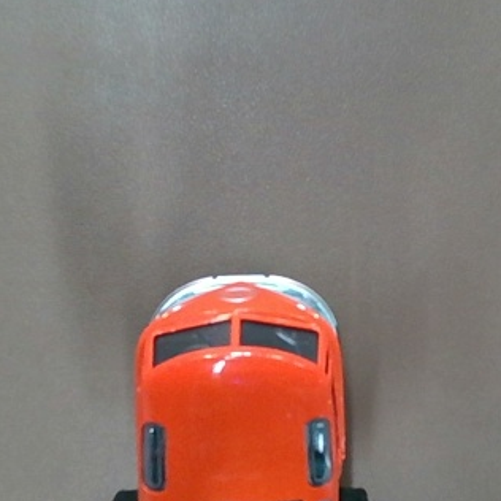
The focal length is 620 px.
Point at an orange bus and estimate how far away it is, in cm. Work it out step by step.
Location: (238, 360)
Opposite edges: (139, 472), (340, 467)
Size in the image = sqrt((340 - 139)^2 + (472 - 467)^2) = 201 px
Physical size ≈ 4.2 cm
Distance from the camera = focal length * physical size / size in the image = 620 * 4.2 / 201 = 13.0 cm
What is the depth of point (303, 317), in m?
0.138
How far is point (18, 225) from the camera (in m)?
0.171
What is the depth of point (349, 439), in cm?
17.8
